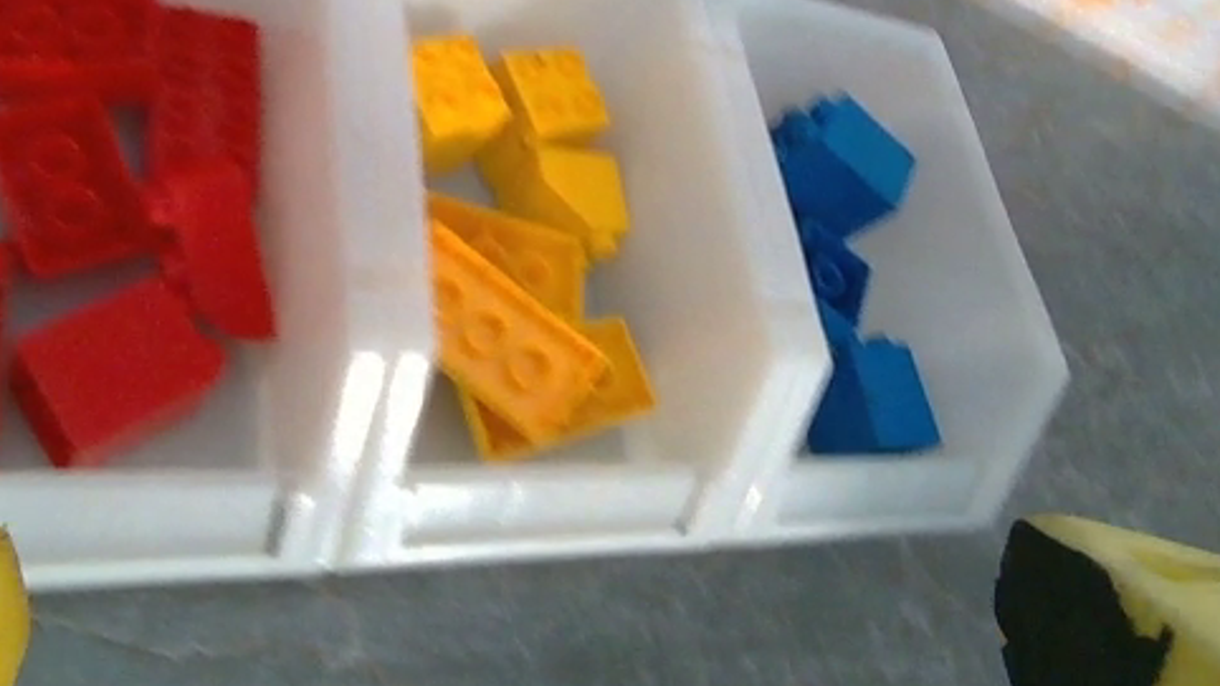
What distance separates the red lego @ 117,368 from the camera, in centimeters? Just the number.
23.8

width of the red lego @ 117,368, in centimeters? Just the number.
4.4

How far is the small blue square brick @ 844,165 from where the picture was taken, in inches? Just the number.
13.7

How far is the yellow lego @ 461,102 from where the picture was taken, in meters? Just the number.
0.312

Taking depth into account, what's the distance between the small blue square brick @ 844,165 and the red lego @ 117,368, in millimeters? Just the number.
246

